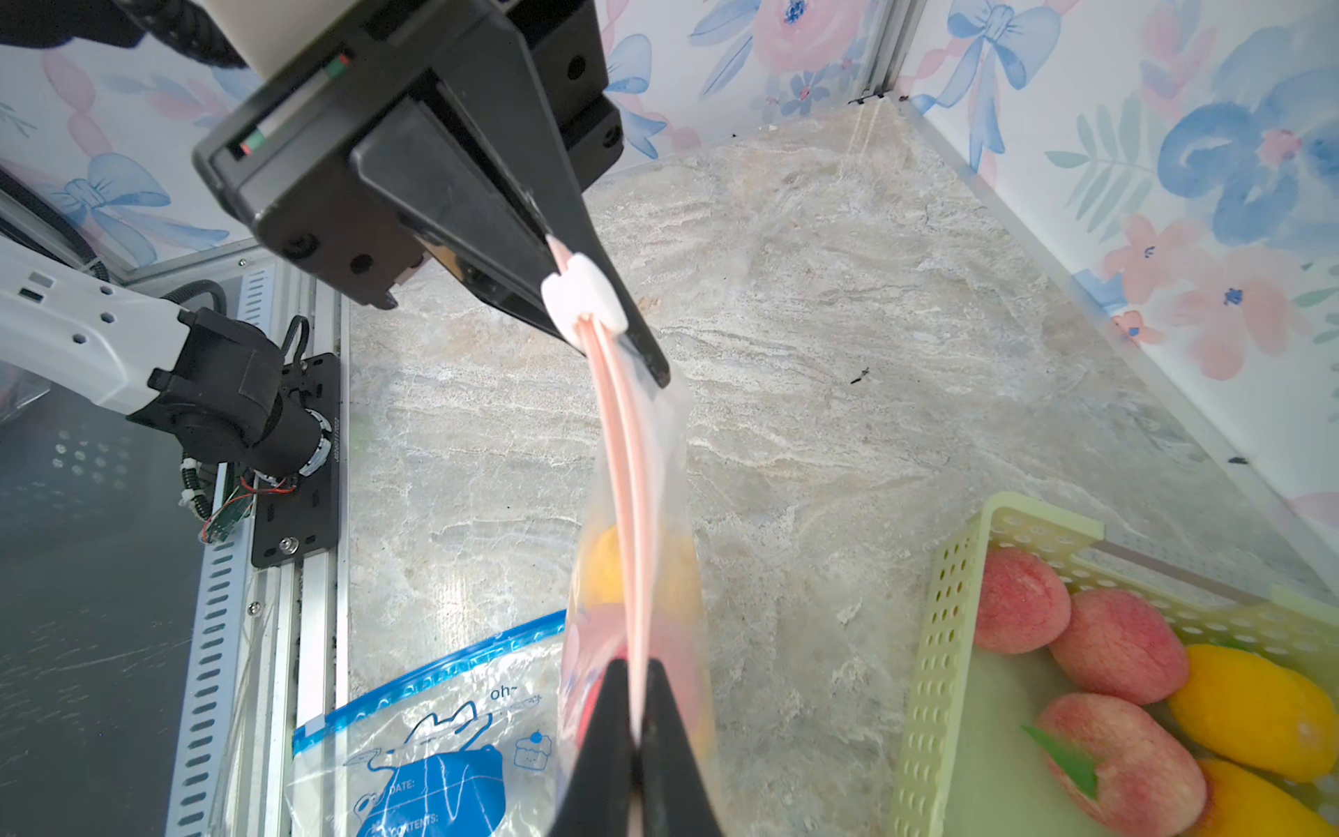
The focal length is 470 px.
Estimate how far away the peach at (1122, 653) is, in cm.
27.3
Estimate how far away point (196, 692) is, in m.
0.364
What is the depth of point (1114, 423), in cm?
39.7
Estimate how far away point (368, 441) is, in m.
0.449
